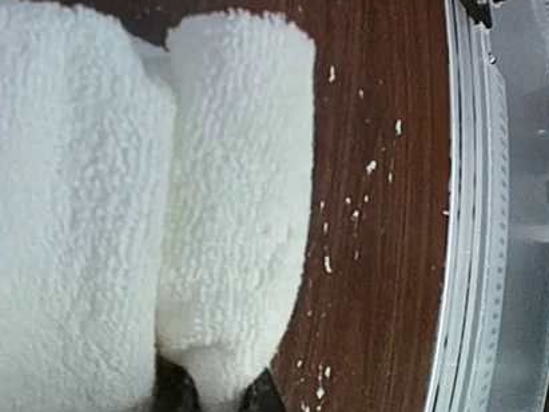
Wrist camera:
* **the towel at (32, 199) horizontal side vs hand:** Left
